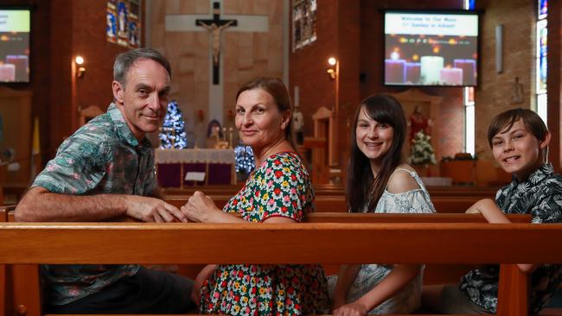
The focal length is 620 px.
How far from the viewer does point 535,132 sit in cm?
225

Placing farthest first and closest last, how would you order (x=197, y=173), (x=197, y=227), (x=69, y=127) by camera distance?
1. (x=69, y=127)
2. (x=197, y=173)
3. (x=197, y=227)

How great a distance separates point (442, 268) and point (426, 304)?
379mm

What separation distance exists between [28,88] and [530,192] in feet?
44.7

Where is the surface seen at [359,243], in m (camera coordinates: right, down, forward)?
(0.17, 0.19, 1.38)

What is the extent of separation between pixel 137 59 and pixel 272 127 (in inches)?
20.0

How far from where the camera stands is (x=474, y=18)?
46.7 ft

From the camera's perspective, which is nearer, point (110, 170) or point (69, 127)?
point (110, 170)

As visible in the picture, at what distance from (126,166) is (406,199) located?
37.4 inches

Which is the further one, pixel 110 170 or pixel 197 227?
pixel 110 170

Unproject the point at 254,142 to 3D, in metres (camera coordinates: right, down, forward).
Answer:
(-0.08, -0.05, 1.96)

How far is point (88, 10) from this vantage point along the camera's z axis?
1409cm

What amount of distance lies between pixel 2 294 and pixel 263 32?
15.9 m

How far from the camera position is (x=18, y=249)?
133 cm

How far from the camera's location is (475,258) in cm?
142

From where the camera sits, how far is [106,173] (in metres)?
1.97

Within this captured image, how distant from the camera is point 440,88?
49.1 ft

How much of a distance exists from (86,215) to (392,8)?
13236mm

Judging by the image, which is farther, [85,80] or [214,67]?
[214,67]

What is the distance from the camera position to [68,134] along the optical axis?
44.5ft

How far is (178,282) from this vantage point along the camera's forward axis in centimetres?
221

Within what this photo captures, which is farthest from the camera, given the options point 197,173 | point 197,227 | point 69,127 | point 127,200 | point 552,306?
point 69,127

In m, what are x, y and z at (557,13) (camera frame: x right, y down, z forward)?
(4.79, -2.51, 10.82)
